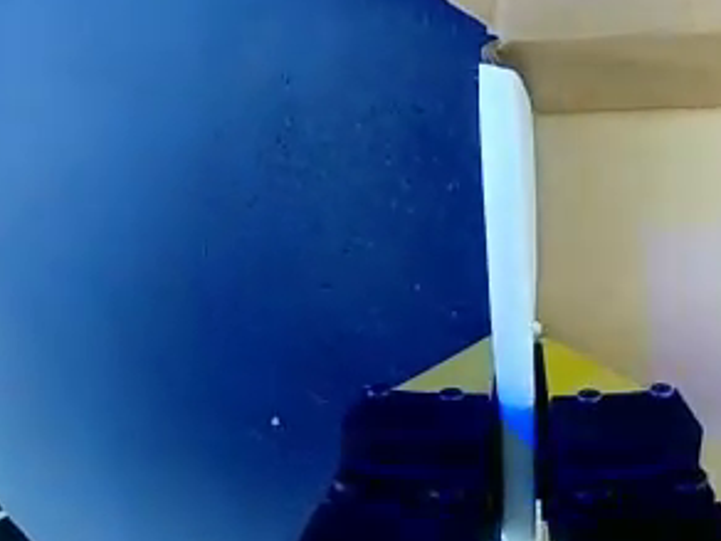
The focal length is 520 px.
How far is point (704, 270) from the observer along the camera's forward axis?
9.4 cm

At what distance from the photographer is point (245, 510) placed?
162 mm

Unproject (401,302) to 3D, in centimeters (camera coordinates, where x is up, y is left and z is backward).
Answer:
(-0.8, -0.9, -12.4)

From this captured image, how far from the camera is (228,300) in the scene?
0.494ft

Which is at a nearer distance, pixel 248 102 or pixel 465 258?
pixel 465 258

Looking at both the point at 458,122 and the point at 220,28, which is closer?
the point at 458,122

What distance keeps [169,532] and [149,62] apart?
178mm

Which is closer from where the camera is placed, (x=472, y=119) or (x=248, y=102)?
(x=472, y=119)

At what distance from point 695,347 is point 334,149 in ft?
0.320

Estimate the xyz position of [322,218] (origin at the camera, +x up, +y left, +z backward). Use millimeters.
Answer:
(13, 10, -132)

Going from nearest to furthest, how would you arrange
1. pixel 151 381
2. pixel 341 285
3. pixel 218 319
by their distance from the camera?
1. pixel 341 285
2. pixel 218 319
3. pixel 151 381

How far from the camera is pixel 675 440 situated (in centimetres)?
6.4

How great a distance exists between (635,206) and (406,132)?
0.181 ft

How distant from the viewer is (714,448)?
9.8 cm

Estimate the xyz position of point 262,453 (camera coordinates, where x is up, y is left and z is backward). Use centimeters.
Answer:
(-5.6, 3.2, -15.3)

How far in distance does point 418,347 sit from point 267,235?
0.050 metres

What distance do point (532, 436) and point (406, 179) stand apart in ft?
0.210

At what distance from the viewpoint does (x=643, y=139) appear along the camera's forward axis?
96mm

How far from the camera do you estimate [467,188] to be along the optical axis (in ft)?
0.370

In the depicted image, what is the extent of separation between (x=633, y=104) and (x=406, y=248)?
61 millimetres

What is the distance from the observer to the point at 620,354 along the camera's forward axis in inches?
4.07

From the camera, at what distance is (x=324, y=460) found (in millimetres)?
142

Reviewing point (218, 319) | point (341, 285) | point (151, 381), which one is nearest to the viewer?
point (341, 285)
